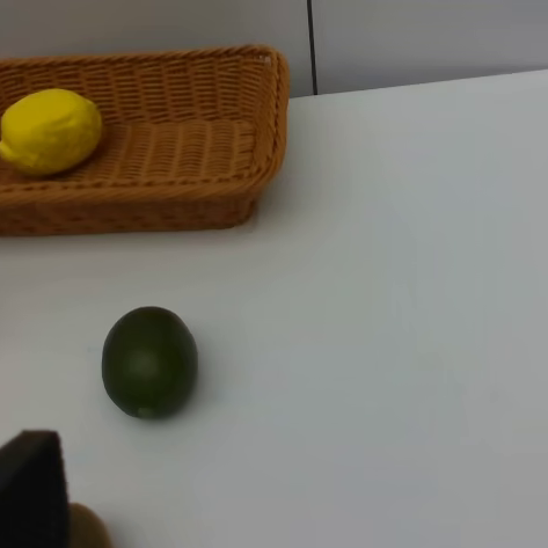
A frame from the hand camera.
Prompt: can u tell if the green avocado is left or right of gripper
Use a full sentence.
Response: Horizontally, the green avocado is offset from the gripper to the left.

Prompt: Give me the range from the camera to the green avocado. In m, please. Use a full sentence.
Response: The camera depth at the green avocado is 0.411 m.

